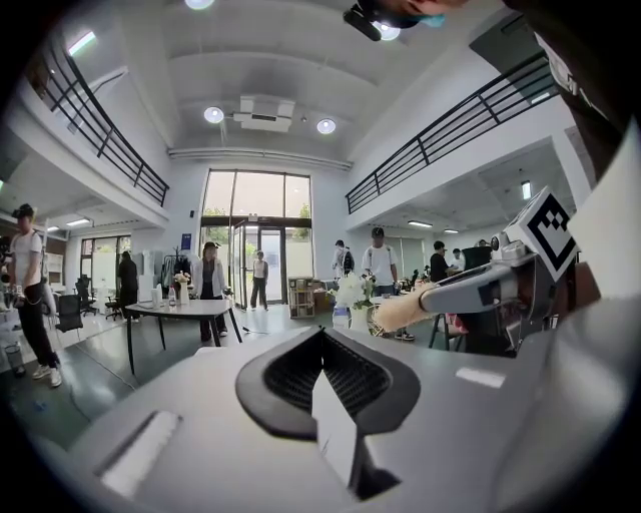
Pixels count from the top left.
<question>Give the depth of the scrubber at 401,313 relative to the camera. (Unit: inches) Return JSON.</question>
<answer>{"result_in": 6.1}</answer>
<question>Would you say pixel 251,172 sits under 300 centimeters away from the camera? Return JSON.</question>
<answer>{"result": false}</answer>
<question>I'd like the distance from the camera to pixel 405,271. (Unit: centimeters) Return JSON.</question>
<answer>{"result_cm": 514.4}</answer>
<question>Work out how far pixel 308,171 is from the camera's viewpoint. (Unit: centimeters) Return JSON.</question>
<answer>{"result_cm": 491.1}</answer>
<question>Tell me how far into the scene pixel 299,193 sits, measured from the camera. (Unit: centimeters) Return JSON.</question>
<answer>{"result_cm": 492.0}</answer>
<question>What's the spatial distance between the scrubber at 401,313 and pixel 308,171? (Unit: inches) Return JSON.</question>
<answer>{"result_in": 220.9}</answer>
